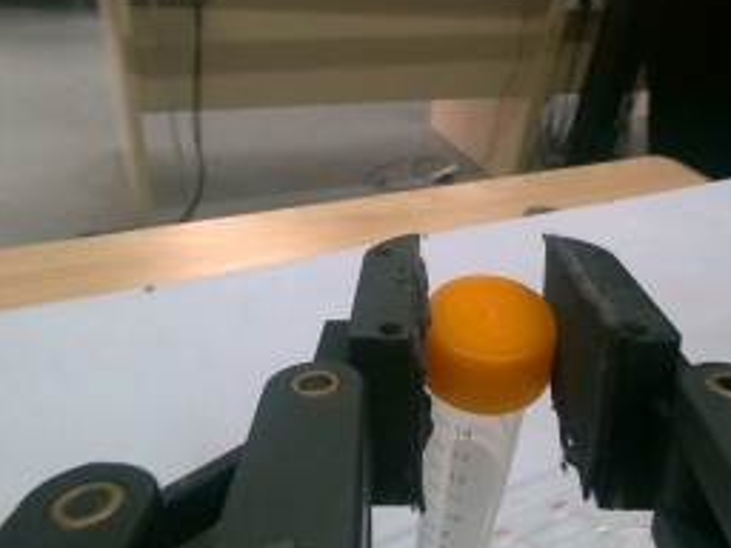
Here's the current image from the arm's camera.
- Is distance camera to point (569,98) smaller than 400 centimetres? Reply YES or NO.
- YES
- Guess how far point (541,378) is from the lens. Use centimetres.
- 9.2 centimetres
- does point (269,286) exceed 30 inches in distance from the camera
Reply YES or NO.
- NO
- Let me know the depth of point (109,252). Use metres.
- 0.458 metres
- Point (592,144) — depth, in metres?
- 1.581 metres
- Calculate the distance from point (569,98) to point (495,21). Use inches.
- 14.4 inches
